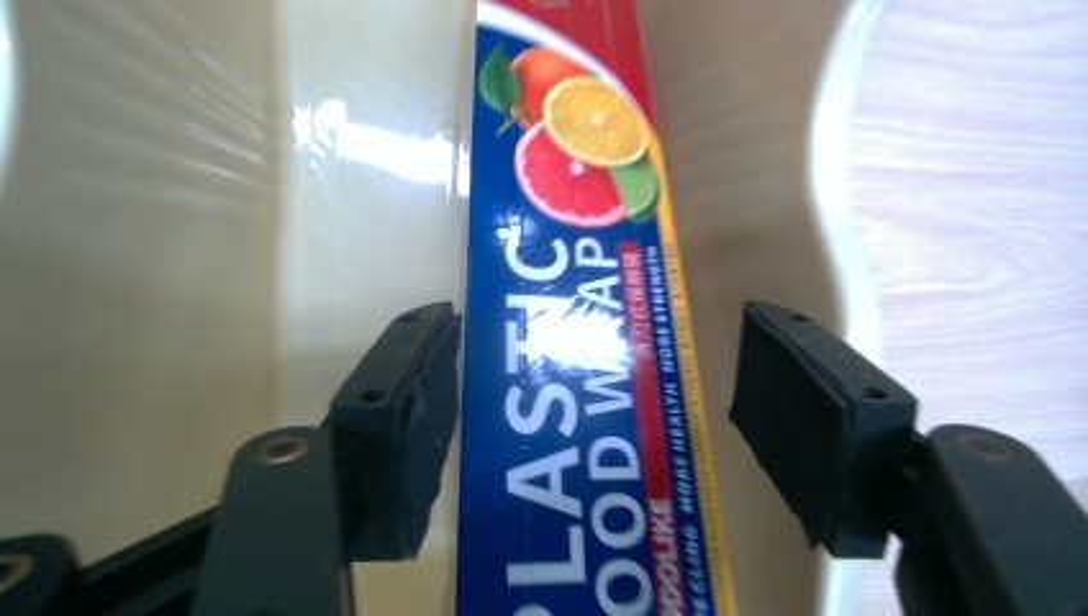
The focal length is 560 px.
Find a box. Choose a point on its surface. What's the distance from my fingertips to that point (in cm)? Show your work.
Where the fingertips would meet: pixel (591, 345), depth ≈ 11.4 cm
Box: pixel (578, 296), depth ≈ 9.9 cm
Ahead = object depth − fingertip depth = 9.9 − 11.4 = -1.5 cm
Right of the fingertips ≈ -0.4 cm
Down from the fingertips ≈ -1.0 cm
Total distance = √(ahead² + right² + down²) = √((-1.5)² + (-0.4)² + (-1.0)²) = 1.8 cm
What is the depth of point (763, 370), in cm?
9.0
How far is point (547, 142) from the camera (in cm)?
12.6
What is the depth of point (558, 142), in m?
0.127
